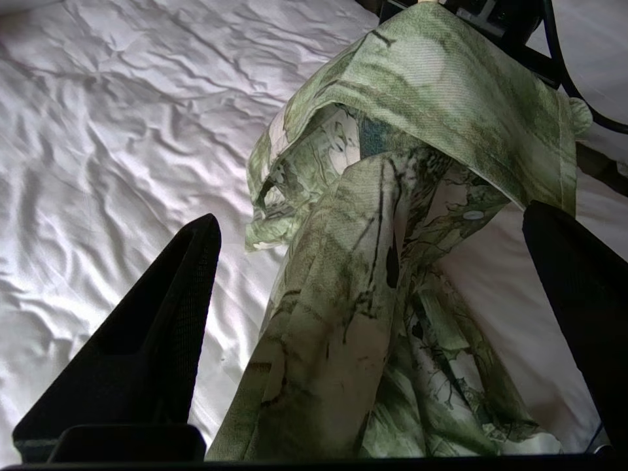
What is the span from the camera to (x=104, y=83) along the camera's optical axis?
66.9 centimetres

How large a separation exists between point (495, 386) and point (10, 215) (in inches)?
24.28

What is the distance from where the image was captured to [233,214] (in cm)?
57.0

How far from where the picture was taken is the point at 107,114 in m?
0.633

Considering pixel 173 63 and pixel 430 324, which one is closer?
pixel 430 324

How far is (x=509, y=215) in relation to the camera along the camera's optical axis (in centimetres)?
60.4

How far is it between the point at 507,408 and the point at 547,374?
8.6 centimetres

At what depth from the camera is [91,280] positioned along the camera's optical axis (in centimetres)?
51.0

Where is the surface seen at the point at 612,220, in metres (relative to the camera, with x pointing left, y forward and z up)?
(-0.447, 0.614, 0.022)

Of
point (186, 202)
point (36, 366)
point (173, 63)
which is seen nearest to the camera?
point (36, 366)

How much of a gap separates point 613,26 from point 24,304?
1.240 metres

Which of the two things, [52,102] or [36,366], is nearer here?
[36,366]

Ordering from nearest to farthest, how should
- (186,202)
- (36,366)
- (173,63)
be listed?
(36,366) < (186,202) < (173,63)

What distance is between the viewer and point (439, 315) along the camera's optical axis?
1.592 ft

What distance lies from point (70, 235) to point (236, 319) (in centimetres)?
23.6

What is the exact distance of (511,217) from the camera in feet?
1.972

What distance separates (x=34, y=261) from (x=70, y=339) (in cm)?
11.2

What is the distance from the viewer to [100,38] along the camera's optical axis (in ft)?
2.404

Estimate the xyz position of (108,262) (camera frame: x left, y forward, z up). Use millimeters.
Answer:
(248, 522, -33)

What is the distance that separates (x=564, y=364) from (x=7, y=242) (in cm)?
69.1

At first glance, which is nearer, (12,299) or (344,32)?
(12,299)

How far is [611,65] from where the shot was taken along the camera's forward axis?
940 millimetres

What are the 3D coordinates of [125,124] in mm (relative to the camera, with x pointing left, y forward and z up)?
(272, 627, 160)
